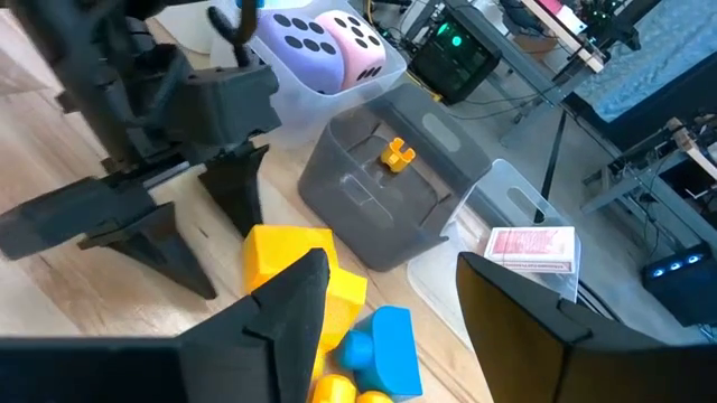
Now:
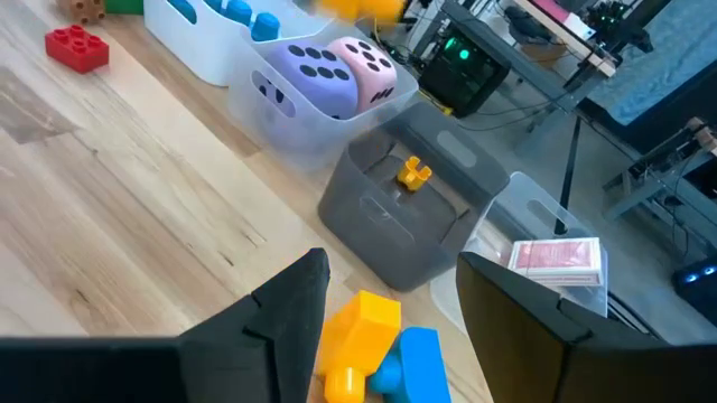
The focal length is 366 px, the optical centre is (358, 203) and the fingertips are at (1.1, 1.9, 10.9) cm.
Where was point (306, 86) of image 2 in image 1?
[290, 58]
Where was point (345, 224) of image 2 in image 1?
[325, 202]
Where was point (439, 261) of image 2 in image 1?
[417, 243]
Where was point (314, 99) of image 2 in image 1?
[298, 71]
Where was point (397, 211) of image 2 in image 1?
[378, 191]
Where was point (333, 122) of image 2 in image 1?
[317, 97]
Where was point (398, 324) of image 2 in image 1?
[364, 299]
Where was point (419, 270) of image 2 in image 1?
[397, 251]
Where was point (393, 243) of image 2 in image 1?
[373, 223]
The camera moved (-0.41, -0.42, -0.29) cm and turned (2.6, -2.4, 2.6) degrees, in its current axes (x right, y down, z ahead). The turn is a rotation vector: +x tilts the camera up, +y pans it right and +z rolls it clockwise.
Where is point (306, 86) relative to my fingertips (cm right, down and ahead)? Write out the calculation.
In image 1: (290, 58)
Lens distortion: small
Corrected for the turn = (290, 58) rotated by (-2.6, 2.4, -2.6) degrees = (301, 81)
Shift in x = 301 - 306 = -5 px, too small to triangulate
Depth ≈ 32.6 cm
Right of the camera = (x - centre x) × depth / focal length = (306 - 358) × 32.6 / 366 = -4.6 cm
Down from the camera = (y - centre y) × depth / focal length = (86 - 203) × 32.6 / 366 = -10.4 cm
Offset = (right, down, depth) - fingertips = (-4.6, -10.4, 32.6) - (1.1, 1.9, 10.9) = (-5.7, -12.3, 21.7) cm
Would closing now pinch that exact spot? no
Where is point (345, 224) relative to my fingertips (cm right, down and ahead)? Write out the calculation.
In image 1: (325, 202)
Lens distortion: small
Corrected for the turn = (325, 202) rotated by (-2.6, 2.4, -2.6) degrees = (341, 220)
Shift in x = 341 - 345 = -4 px, too small to triangulate
Depth ≈ 32.9 cm
Right of the camera = (x - centre x) × depth / focal length = (345 - 358) × 32.9 / 366 = -1.2 cm
Down from the camera = (y - centre y) × depth / focal length = (224 - 203) × 32.9 / 366 = 1.9 cm
Offset = (right, down, depth) - fingertips = (-1.2, 1.9, 32.9) - (1.1, 1.9, 10.9) = (-2.3, 0.0, 22.0) cm
Would closing now pinch that exact spot? no
